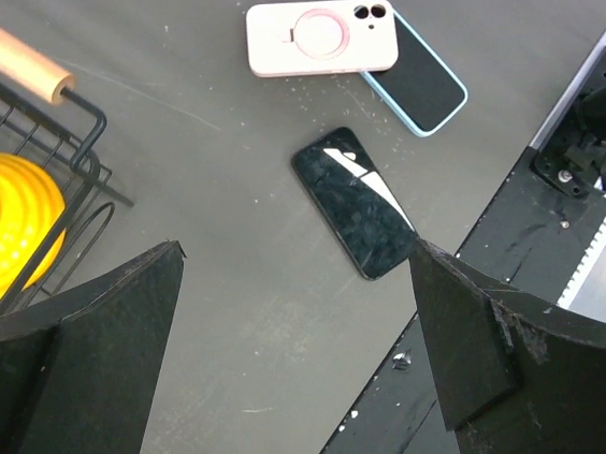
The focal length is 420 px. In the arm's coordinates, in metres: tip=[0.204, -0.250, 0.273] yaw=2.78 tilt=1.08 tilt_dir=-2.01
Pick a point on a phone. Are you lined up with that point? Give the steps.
Phone: at (334, 167)
Going straight down, the gripper lands at: (260, 272)
Offset right in the image ~ 0.072 m
Offset up in the image ~ 0.102 m
Image right, in the arm's axes = (cos(yaw), sin(yaw)) = (cos(2.78), sin(2.78)) = (-0.935, 0.354)
Image up, in the arm's axes = (-sin(yaw), cos(yaw)) = (-0.354, -0.935)
Move = offset right * image right + offset up * image up = 0.072 * (-0.935, 0.354) + 0.102 * (-0.354, -0.935) = (-0.103, -0.070) m
New position = tip + move = (0.204, -0.250) + (-0.103, -0.070) = (0.101, -0.320) m
Distance to move = sqrt((-0.103)**2 + (-0.070)**2) = 0.125 m
Lined up (within 0.02 m)? 0.125 >= 0.02, so no
